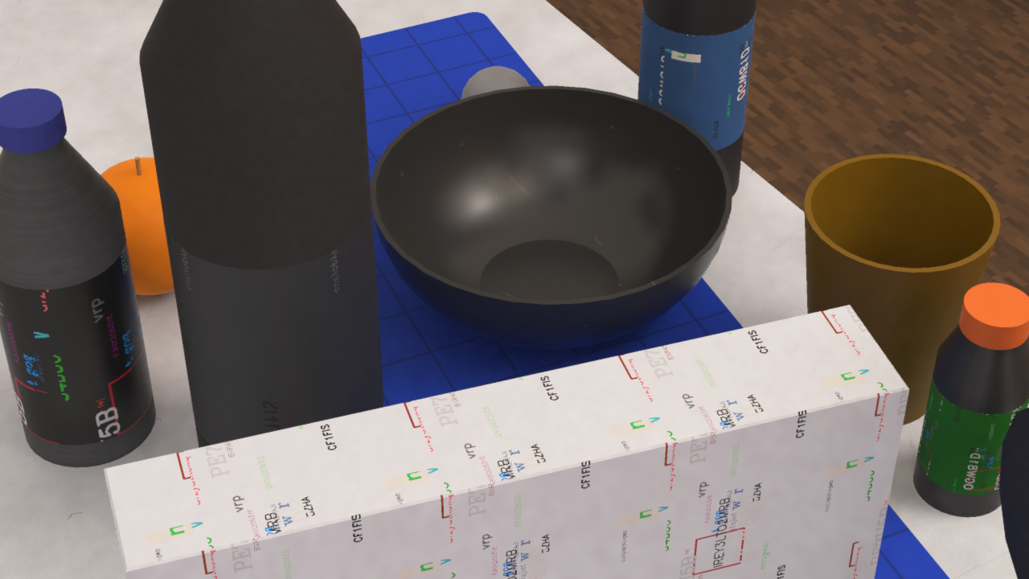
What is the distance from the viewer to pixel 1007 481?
0.712m

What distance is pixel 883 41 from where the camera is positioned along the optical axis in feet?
8.672

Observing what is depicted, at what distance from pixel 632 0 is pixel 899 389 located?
6.942 ft

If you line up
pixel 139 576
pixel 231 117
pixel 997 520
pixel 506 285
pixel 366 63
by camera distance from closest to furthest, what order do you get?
1. pixel 139 576
2. pixel 231 117
3. pixel 997 520
4. pixel 506 285
5. pixel 366 63

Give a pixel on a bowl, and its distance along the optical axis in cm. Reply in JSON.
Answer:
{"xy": [551, 213], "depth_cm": 102.5}

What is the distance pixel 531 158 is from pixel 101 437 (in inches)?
11.40

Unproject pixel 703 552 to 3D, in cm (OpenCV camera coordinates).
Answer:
(6.9, 9.7, 68.6)

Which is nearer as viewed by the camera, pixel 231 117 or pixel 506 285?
pixel 231 117

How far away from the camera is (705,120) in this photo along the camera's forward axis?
1002mm

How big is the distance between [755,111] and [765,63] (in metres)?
0.121

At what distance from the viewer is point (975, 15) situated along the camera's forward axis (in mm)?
2696

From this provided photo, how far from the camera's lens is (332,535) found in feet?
2.029

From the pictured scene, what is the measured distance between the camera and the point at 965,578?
83.5 cm

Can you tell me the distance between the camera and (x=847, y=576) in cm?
72.3

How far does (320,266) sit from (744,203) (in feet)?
1.156

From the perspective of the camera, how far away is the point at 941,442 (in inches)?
33.21

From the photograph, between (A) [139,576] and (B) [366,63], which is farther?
(B) [366,63]

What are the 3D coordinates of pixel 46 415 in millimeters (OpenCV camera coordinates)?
(-219, 59, 869)
